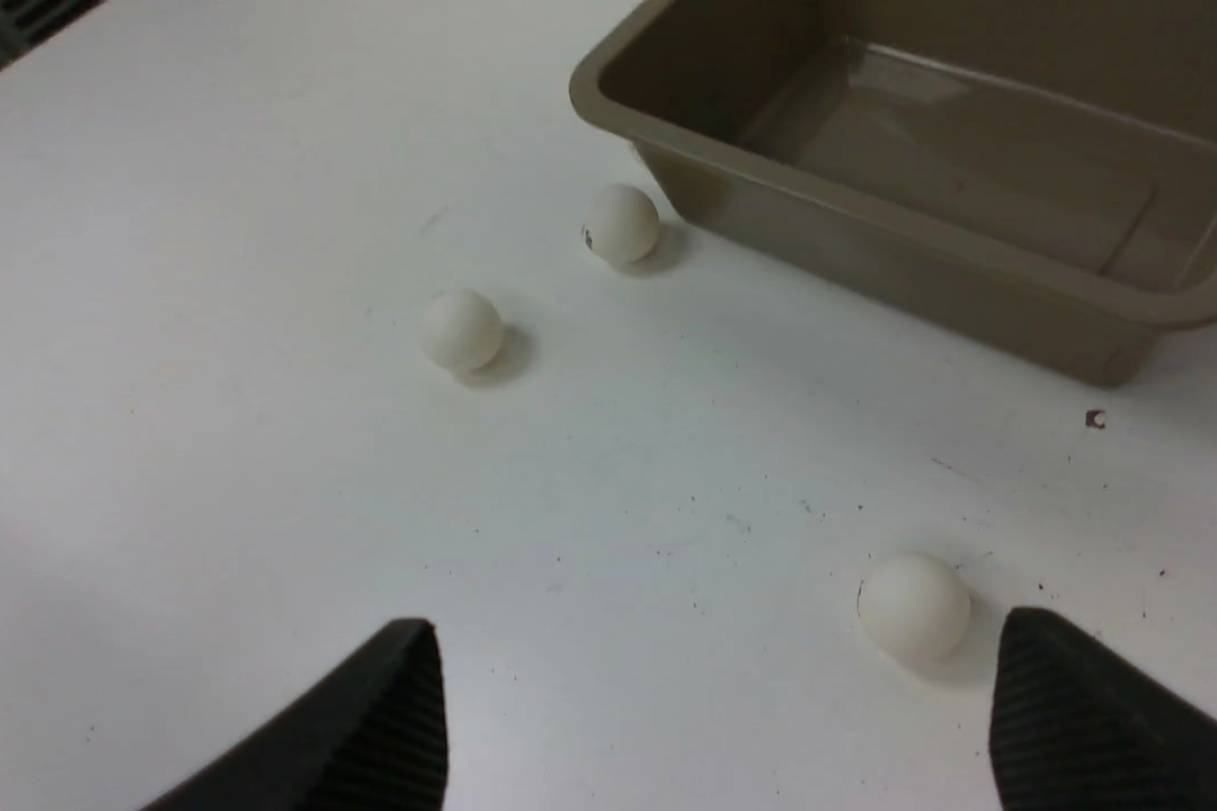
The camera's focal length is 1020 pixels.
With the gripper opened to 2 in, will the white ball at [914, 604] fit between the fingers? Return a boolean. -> true
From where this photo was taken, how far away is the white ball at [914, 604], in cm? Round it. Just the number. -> 36
